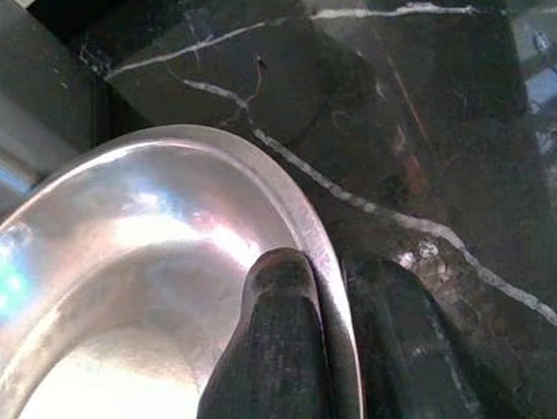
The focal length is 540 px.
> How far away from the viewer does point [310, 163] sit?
The distance from the camera to point [310, 163] is 0.163 m.
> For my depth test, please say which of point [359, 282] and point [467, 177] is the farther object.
Given point [359, 282] and point [467, 177], the farther one from the lens is point [467, 177].
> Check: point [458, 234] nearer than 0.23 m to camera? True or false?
true
